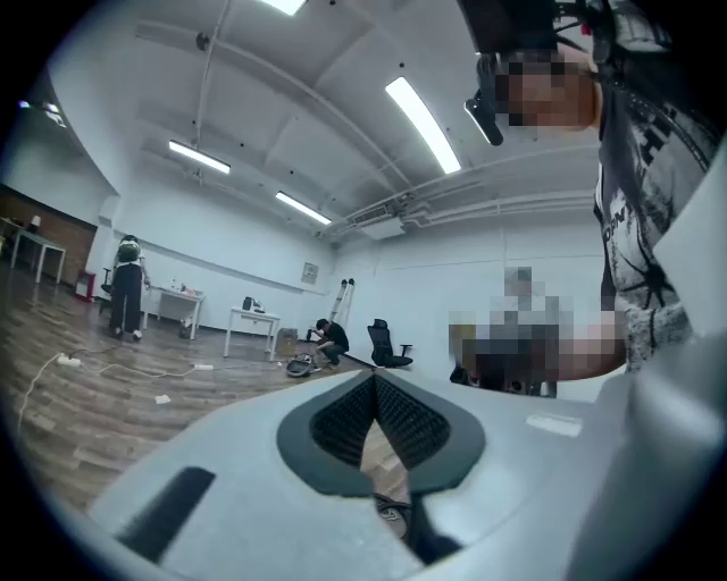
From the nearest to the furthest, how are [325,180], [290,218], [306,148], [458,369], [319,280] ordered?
[458,369] → [306,148] → [325,180] → [290,218] → [319,280]

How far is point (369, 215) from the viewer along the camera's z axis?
3374 millimetres

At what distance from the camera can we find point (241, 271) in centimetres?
370.4

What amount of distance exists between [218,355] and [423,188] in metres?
4.623

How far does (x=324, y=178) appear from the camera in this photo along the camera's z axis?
10.237ft

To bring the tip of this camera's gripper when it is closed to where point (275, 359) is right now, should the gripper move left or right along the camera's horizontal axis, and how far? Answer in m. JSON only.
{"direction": "left", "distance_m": 1.765}

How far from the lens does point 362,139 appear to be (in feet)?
7.268

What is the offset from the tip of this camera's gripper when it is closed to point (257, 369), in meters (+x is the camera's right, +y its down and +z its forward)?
(-1.669, 1.176, 2.038)

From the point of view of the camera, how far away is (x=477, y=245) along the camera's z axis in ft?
8.693

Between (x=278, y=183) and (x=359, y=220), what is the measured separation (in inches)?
77.82

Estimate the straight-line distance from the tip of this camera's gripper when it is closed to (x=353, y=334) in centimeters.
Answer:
420.8

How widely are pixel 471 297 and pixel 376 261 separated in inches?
95.65

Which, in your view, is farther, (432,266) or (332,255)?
(332,255)

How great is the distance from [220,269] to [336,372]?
362.4 centimetres

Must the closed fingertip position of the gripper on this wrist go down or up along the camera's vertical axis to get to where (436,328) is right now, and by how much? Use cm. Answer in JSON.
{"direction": "down", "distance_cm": 66.4}

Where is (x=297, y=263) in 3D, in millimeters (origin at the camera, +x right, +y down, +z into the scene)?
(-2088, -684, 4750)

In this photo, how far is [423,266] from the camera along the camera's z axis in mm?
3329

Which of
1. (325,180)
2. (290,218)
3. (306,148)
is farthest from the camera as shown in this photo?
(290,218)

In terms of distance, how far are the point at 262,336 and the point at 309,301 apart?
5.569ft

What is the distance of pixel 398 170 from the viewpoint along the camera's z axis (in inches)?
102.55

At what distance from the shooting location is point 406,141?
2.169 m

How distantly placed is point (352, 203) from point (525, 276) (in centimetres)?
372.5

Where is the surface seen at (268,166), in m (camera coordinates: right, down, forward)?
(-2.048, -2.485, 2.779)

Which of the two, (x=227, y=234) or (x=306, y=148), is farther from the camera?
(x=227, y=234)

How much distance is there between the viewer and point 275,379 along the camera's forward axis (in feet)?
6.598

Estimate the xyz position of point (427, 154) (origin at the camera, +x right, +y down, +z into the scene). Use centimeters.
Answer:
(97.0, -218.8, 232.7)

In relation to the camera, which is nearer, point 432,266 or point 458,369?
point 458,369
